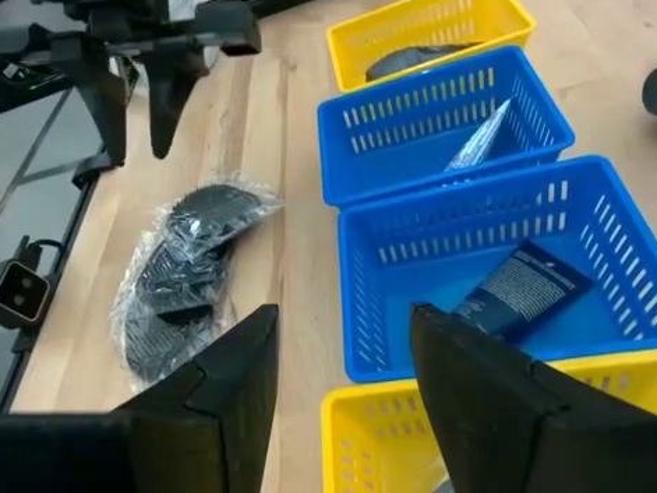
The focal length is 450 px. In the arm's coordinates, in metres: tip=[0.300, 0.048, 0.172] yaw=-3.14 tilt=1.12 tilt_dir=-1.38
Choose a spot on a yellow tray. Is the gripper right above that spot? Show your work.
Yellow tray: at (382, 457)
Where the gripper would land: (438, 488)
Gap right in the image ≈ -0.024 m
Gap up in the image ≈ 0.014 m
Image right, in the arm's axes = (cos(yaw), sin(yaw)) = (cos(-3.14), sin(-3.14)) = (-1.000, -0.002)
Image up, in the arm's axes = (-sin(yaw), cos(yaw)) = (0.002, -1.000)
Move = gap right * image right + gap up * image up = -0.024 * (-1.000, -0.002) + 0.014 * (0.002, -1.000) = (0.024, -0.014) m
Target = tip + move = (0.300, 0.048) + (0.024, -0.014) = (0.324, 0.034) m
Distance to move = sqrt(0.024^2 + (-0.014)^2) = 0.028 m
Lined up (within 0.02 m)? 0.028 >= 0.02, so no
